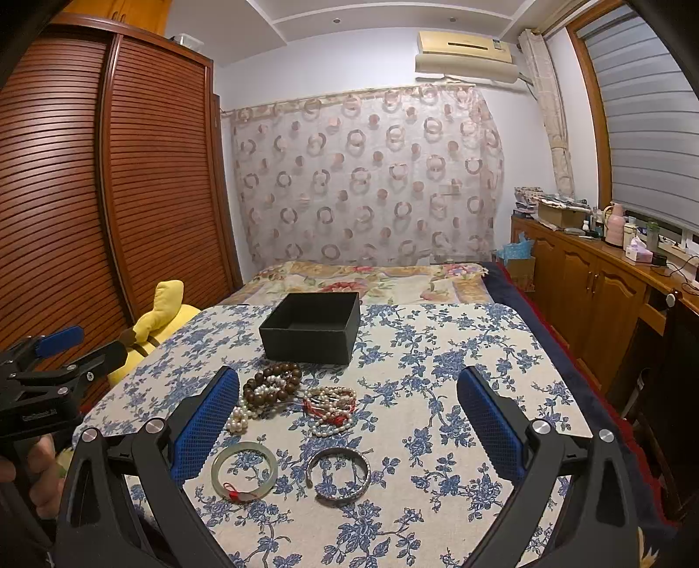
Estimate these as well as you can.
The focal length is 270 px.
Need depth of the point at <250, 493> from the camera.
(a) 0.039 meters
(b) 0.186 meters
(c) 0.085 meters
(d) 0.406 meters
b
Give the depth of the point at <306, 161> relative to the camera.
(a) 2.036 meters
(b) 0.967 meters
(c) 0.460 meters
a
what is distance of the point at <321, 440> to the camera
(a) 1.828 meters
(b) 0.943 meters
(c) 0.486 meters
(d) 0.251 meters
d
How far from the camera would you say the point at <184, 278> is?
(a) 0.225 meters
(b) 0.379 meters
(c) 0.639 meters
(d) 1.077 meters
d
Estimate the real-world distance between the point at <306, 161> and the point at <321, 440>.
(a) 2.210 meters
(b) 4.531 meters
a
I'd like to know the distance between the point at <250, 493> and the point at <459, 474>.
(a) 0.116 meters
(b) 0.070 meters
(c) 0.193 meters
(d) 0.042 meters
c
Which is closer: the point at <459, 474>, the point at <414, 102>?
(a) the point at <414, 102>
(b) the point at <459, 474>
b
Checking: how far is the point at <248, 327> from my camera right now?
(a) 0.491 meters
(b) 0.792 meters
a
